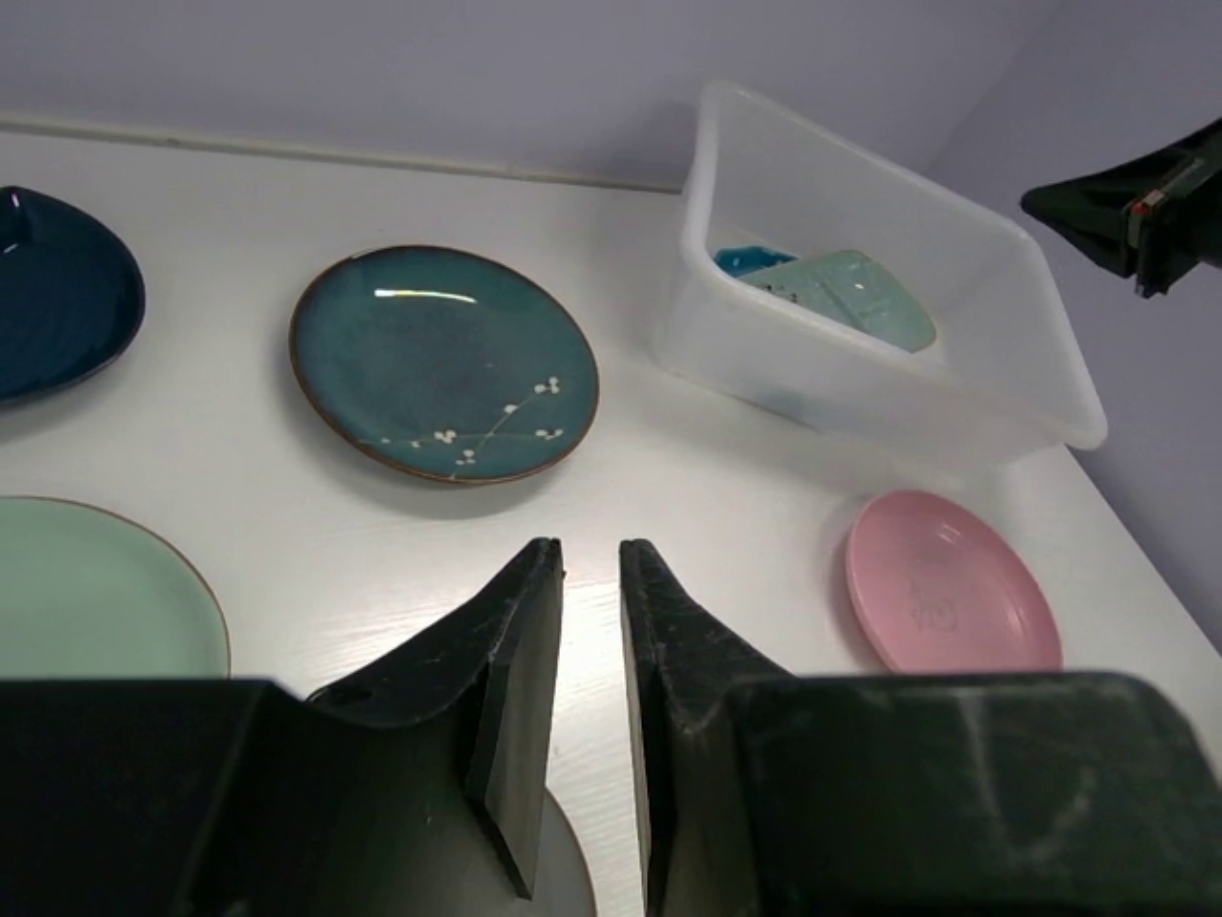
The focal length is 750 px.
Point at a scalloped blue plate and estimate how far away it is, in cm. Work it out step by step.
Pixel: (434, 358)
Edges: (294, 314), (593, 414)
Size in pixels = sqrt((593 - 294)^2 + (414 - 314)^2) = 315 px
True size ≈ 20.9 cm
Depth = focal length * true size / size in pixels = 750 * 20.9 / 315 = 49.8 cm
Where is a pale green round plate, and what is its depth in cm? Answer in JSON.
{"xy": [100, 597], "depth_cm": 36.7}
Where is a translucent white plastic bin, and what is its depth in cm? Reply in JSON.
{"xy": [722, 325], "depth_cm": 55.4}
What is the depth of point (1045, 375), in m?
0.664
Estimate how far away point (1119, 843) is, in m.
0.029
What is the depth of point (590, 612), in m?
0.475
